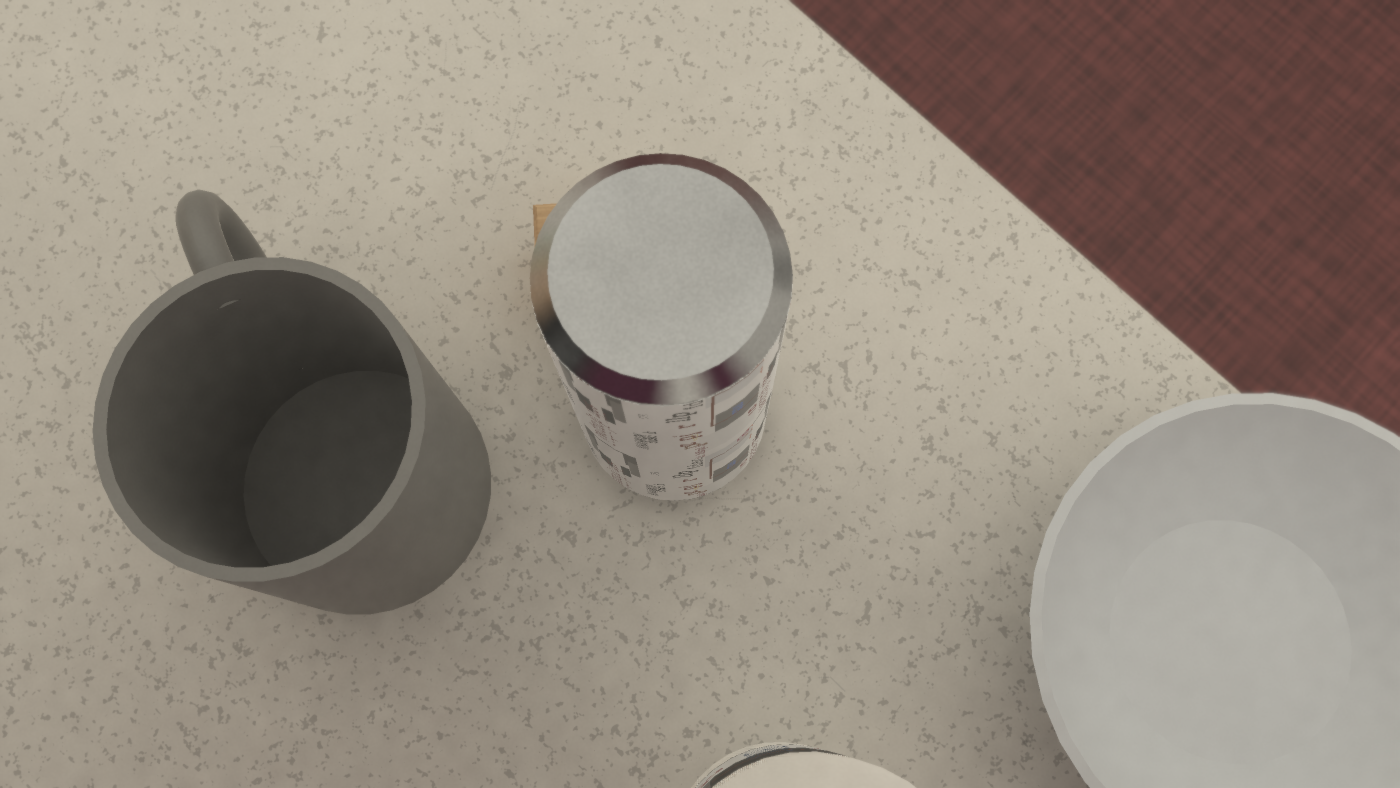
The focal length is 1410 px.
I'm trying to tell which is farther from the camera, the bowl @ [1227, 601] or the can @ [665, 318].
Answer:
bowl
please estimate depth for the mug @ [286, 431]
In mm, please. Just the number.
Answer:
405
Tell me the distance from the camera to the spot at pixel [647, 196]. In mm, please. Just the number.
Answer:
283
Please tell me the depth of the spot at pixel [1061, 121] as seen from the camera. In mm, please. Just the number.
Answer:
1159
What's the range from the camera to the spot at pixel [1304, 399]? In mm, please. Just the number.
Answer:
373
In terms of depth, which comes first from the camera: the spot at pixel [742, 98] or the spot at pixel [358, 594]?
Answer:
spot at pixel [358, 594]
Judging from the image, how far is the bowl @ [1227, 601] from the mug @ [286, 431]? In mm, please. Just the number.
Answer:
271
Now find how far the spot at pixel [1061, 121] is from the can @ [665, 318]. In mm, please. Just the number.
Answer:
956
